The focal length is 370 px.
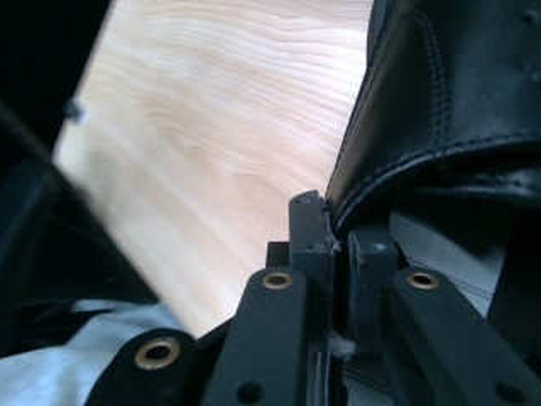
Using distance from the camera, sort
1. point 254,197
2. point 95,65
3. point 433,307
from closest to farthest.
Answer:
1. point 433,307
2. point 254,197
3. point 95,65

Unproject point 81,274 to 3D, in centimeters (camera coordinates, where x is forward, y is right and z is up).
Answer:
(45.2, -22.2, -8.5)

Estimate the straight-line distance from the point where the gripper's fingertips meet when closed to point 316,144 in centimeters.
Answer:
14.5

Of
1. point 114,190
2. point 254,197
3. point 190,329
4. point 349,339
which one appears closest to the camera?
point 349,339

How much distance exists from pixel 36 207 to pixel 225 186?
20.3 cm

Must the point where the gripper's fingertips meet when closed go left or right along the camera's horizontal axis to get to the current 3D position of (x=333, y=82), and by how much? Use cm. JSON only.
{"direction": "right", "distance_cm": 2.6}

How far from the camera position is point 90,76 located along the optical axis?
48.1 cm

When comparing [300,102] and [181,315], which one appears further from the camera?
[181,315]

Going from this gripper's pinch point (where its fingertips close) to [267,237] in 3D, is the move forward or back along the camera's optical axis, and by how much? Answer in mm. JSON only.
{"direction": "forward", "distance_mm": 152}

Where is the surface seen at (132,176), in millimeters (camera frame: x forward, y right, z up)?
(387, -139, 27)

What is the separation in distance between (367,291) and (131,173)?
0.35 metres

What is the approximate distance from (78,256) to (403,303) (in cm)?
45.5

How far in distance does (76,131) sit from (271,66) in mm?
315

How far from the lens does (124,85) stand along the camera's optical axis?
1.389 ft

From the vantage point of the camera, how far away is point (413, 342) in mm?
59

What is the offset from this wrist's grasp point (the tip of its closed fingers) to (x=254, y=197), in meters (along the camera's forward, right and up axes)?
(0.165, -0.029, 0.011)

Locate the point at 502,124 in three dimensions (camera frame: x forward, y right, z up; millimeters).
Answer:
(68, 45, 15)

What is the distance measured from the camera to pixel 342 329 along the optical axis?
0.290 ft

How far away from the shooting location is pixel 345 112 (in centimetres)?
23.7

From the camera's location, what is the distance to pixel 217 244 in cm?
29.4

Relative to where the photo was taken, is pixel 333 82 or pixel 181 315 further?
pixel 181 315

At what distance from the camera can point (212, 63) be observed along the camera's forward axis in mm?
332

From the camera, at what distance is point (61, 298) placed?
1.450 ft

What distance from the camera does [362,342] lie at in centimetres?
8.3

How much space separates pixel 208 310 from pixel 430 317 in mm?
251

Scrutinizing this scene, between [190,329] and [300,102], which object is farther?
[190,329]

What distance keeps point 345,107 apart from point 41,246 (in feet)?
1.15
